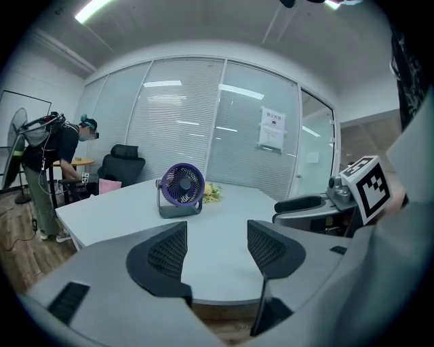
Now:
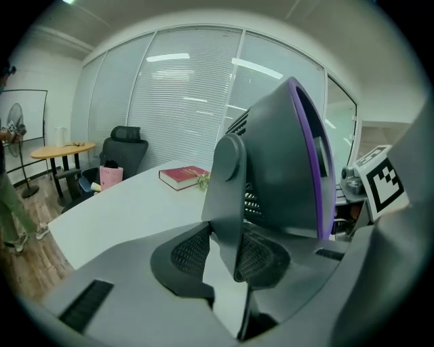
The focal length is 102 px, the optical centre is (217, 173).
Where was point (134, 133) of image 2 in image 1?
[132, 152]
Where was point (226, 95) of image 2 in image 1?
[213, 117]
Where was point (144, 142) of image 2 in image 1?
[141, 160]
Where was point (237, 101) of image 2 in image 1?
[222, 122]
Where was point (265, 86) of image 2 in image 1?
[247, 107]
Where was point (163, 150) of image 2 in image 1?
[159, 167]
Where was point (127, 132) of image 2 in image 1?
[126, 150]
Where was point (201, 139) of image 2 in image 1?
[192, 157]
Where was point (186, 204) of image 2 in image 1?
hidden
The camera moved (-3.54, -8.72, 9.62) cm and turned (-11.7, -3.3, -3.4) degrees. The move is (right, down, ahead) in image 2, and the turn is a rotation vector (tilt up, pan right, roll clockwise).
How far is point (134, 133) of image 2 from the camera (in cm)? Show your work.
Match in image 1: (132, 152)
Lens distortion: too large to triangulate
Depth ≈ 83.4 cm
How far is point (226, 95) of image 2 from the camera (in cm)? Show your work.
Match in image 1: (213, 117)
Lens distortion: too large to triangulate
Depth ≈ 81.1 cm
